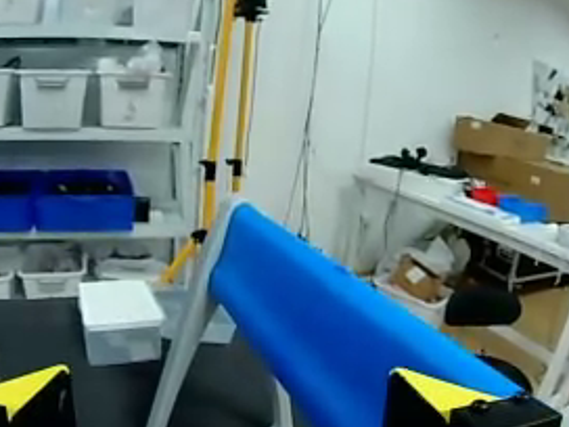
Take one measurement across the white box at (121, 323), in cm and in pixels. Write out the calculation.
True size ≈ 10.3 cm
Edges: (83, 325), (163, 321)
Size in pixels = √((163 - 83)² + (325 - 321)²) = 80 px
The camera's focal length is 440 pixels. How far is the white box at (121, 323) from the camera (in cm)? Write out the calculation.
Distance from the camera = focal length · true size / size in pixels = 440 · 10.3 / 80 = 56.6 cm
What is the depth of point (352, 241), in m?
2.867
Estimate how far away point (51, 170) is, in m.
2.168
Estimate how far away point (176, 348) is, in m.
0.351
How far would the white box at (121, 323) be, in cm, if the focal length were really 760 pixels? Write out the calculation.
Distance from the camera = focal length · true size / size in pixels = 760 · 10.3 / 80 = 97.9 cm
